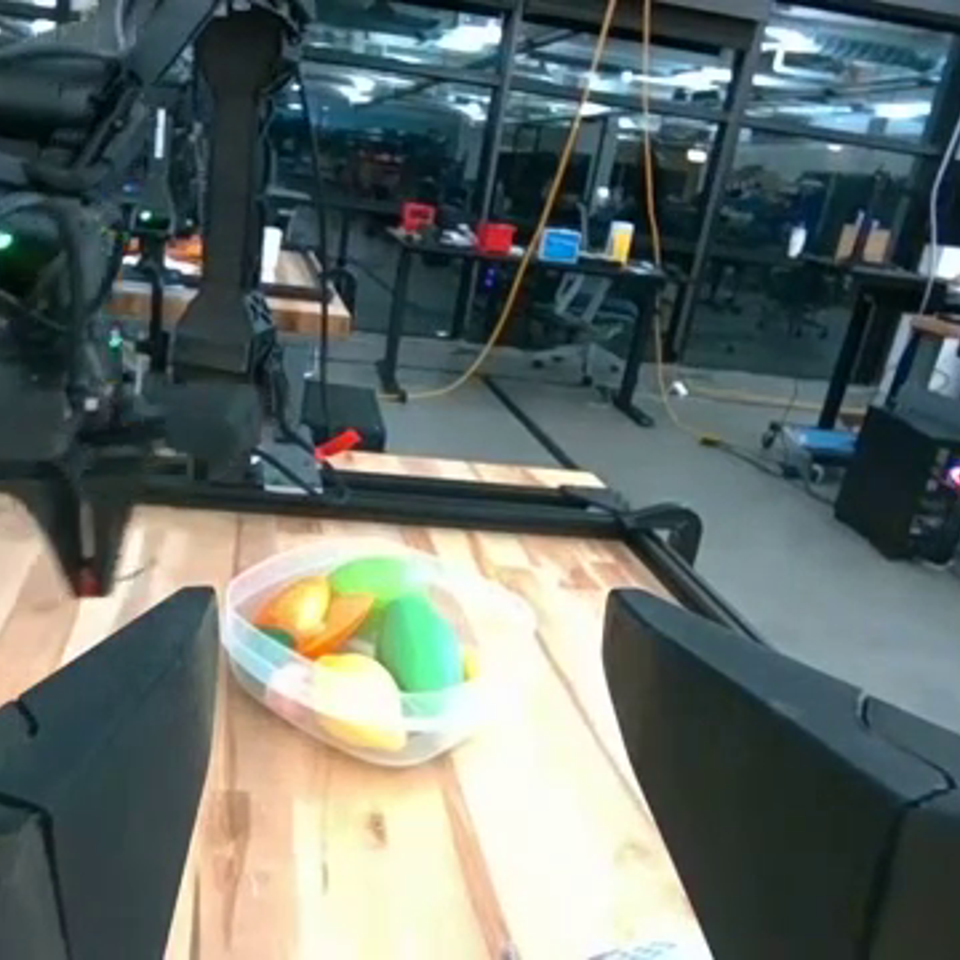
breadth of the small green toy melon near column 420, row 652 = 4.4 centimeters
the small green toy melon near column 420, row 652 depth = 46.8 centimeters
